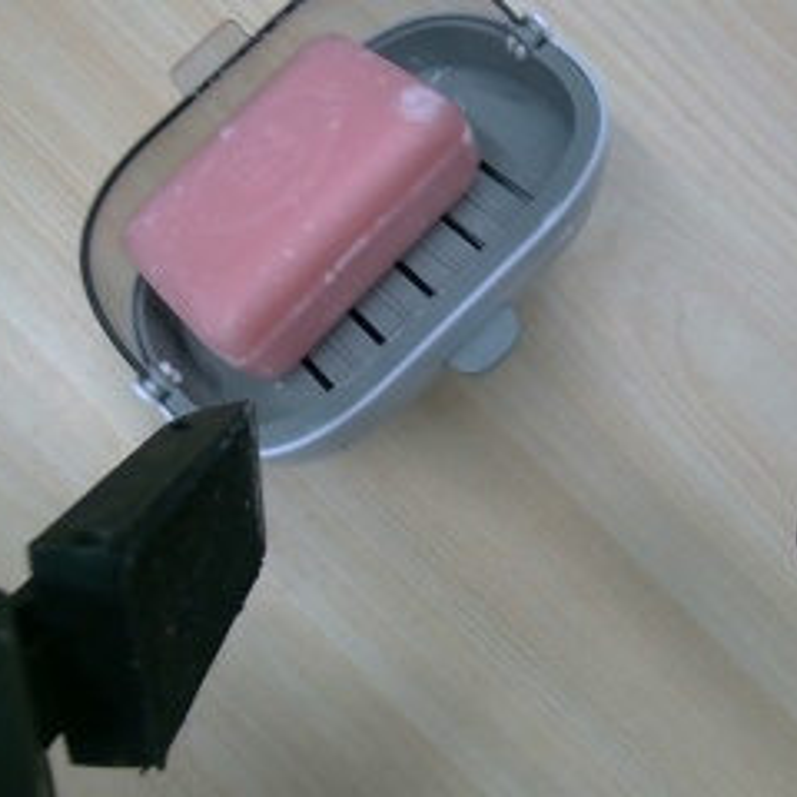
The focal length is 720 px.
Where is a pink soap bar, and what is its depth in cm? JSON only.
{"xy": [333, 171], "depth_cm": 16.5}
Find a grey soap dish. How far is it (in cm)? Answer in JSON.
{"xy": [433, 323], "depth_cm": 16.6}
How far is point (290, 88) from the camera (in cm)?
17.3
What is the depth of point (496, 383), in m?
0.22
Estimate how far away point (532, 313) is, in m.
0.22
